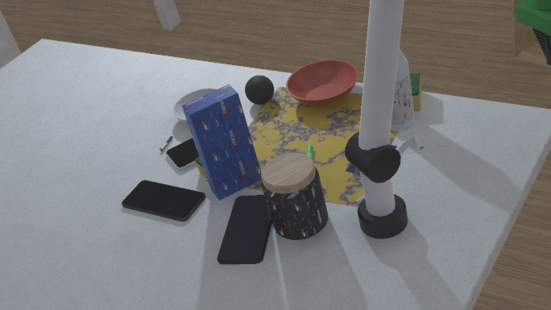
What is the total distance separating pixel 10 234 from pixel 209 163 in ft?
1.283

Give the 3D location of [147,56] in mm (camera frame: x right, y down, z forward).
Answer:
(-297, -227, 1694)

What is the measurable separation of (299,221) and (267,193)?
64 mm

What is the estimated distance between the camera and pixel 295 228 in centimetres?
108.6

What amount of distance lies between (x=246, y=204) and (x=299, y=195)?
16.1cm

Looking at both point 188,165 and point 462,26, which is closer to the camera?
point 188,165

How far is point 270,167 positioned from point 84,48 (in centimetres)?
89.6

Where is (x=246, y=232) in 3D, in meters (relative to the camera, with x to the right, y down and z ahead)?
(-0.046, 0.120, 1.135)

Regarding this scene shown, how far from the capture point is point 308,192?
105.4 centimetres

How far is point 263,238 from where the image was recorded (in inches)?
43.88

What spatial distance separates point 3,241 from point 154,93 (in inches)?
17.94

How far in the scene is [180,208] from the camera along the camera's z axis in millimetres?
1215

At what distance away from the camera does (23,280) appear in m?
1.169

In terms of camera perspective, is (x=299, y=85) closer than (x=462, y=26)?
Yes

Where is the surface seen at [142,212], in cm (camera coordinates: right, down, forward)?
(-22.5, 9.7, 123.9)

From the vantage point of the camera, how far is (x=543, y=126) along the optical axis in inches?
47.09

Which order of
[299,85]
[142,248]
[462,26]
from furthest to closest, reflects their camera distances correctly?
[462,26] > [299,85] > [142,248]

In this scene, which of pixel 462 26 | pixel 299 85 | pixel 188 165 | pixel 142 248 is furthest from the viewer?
pixel 462 26

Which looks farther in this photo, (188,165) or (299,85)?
(299,85)

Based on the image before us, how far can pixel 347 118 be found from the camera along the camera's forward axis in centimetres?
132.8

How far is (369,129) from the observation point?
0.977 meters

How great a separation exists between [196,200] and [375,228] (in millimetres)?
324

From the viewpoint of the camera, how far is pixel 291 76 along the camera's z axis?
4.627ft
